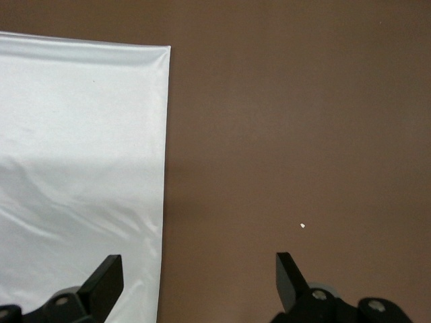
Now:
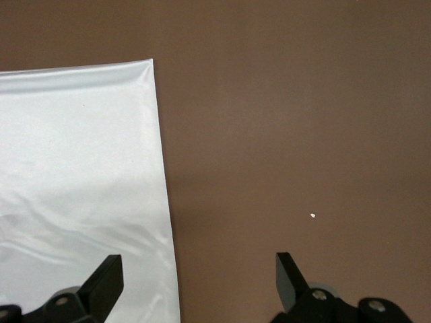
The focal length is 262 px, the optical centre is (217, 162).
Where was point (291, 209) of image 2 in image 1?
[282, 216]
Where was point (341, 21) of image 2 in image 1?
[361, 40]
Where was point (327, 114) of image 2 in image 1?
[332, 129]
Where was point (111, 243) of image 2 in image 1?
[100, 223]
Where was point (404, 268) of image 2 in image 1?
[380, 288]
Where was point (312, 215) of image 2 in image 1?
[302, 225]
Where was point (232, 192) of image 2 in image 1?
[228, 191]
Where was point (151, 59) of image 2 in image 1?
[169, 46]
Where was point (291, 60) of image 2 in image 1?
[306, 71]
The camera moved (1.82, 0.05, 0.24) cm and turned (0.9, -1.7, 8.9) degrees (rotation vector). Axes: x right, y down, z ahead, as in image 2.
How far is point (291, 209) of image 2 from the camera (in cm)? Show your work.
In image 1: (282, 216)
Lens distortion: small
Without the rotation = (282, 216) rotated by (-0.9, 1.7, -8.9) degrees = (299, 209)
Parallax in x = 299 - 291 = 8 px, too small to triangulate
Depth ≈ 55.4 cm
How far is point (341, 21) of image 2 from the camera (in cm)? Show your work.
In image 1: (361, 40)
Lens distortion: small
Without the rotation = (361, 40) rotated by (-0.9, 1.7, -8.9) degrees = (349, 22)
Parallax in x = 349 - 341 = 8 px, too small to triangulate
Depth ≈ 53.2 cm
